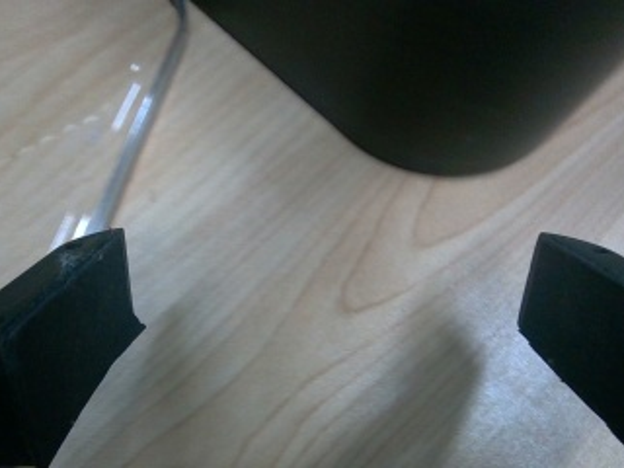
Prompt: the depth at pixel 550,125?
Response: About 0.120 m.

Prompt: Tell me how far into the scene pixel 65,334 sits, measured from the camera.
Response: About 0.065 m.

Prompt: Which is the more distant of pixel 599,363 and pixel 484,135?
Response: Pixel 484,135.

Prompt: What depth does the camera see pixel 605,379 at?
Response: About 0.072 m.

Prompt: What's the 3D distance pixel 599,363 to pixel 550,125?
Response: About 0.072 m.

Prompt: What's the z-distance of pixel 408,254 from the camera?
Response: About 0.119 m.

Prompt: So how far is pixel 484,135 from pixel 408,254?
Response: About 0.036 m.

